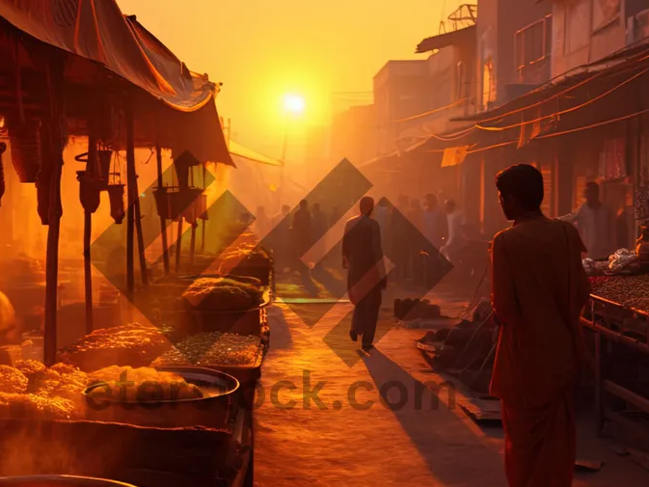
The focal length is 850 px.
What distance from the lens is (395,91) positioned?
51.4 m

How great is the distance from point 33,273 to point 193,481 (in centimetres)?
1151

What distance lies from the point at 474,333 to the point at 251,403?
5.07 m

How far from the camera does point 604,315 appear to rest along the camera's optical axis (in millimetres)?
7015

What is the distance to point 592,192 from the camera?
12.7 meters

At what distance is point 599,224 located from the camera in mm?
13254

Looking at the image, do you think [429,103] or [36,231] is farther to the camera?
[429,103]

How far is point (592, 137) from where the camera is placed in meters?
17.8

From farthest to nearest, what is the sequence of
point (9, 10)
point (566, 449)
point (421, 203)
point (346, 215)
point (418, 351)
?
point (346, 215), point (421, 203), point (418, 351), point (566, 449), point (9, 10)

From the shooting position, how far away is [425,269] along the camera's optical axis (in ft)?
65.6

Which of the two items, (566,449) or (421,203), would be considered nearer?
(566,449)

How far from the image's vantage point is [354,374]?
9.54 metres

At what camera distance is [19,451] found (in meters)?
2.72

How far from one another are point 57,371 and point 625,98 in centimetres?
1326

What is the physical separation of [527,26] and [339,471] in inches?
939

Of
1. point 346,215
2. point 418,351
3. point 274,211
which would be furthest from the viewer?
point 274,211

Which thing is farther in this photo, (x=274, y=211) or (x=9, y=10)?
(x=274, y=211)

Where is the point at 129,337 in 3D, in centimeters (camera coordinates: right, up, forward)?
(-117, -56, 505)

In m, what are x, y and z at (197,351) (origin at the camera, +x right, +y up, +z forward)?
(-0.78, -0.66, 5.18)

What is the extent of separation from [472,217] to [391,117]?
86.5ft

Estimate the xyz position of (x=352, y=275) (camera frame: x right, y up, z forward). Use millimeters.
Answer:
(376, -440, 11749)

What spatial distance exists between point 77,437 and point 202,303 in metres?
3.42

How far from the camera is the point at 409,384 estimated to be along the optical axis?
8.99 metres
